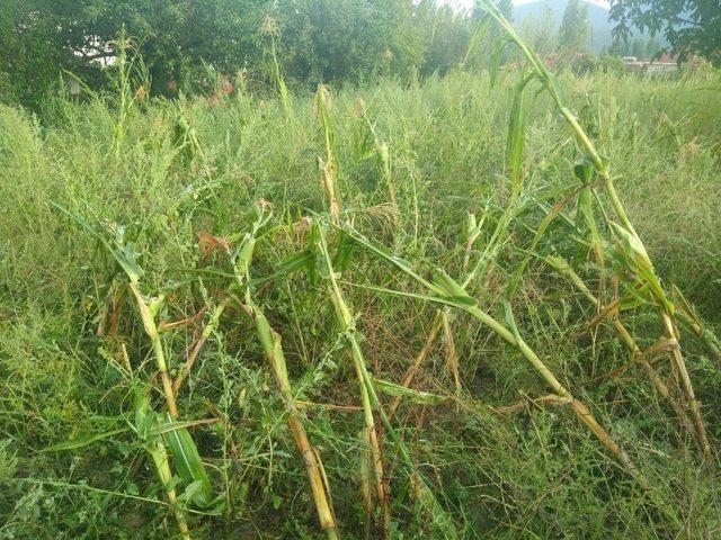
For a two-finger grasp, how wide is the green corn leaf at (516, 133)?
About 0.06 meters across.
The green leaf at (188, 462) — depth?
The green leaf at (188, 462) sits about 2.67 meters away.
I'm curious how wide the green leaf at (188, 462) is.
About 0.07 meters across.
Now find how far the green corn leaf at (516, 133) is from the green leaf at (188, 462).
Roughly 1.47 meters.
